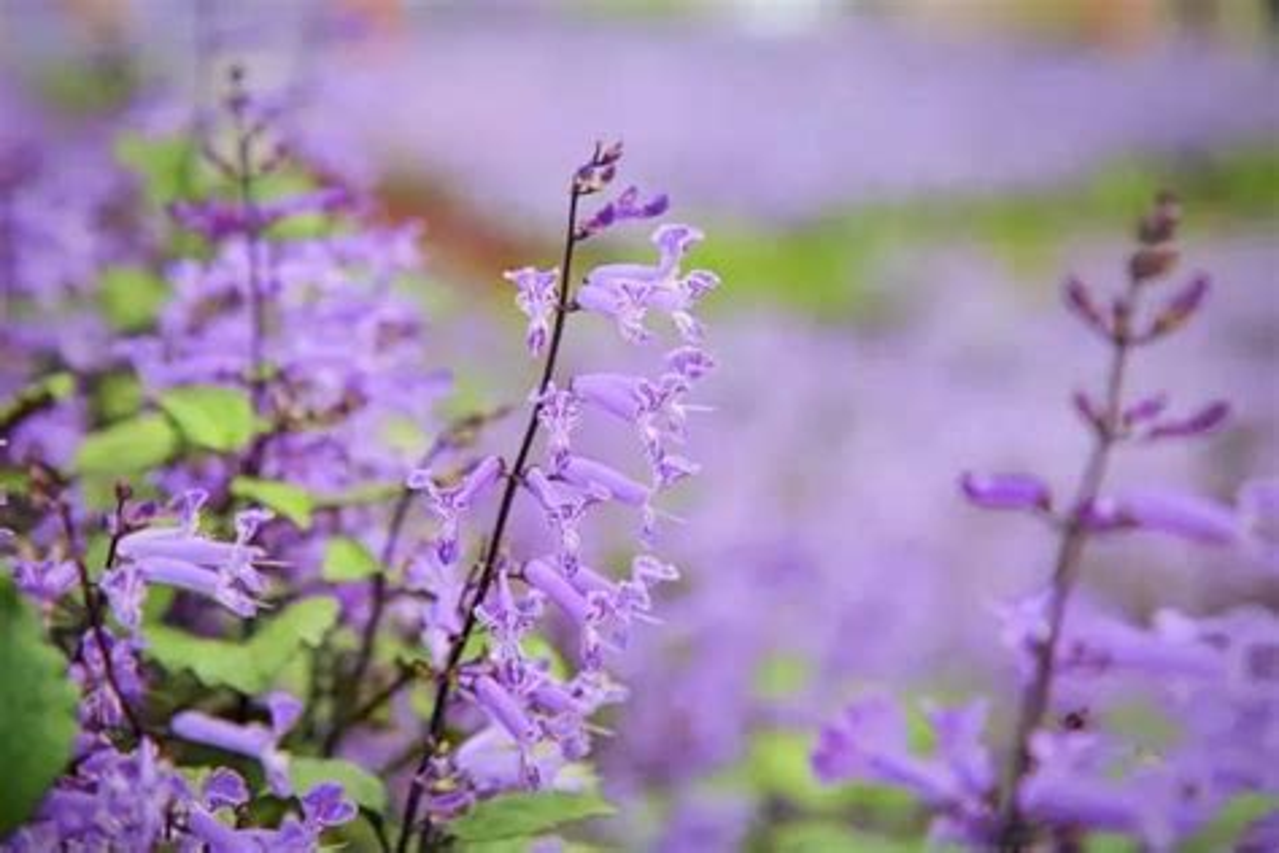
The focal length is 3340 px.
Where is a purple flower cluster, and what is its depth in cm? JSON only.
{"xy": [562, 508], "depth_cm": 54.7}
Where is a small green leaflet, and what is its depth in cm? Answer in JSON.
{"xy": [249, 654], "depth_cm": 58.5}
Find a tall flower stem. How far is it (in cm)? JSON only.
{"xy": [384, 587], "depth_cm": 62.2}
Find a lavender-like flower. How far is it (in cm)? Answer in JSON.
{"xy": [246, 738], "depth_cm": 57.9}
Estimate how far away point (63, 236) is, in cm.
79.6
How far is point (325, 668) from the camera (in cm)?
66.0
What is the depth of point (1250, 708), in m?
0.70
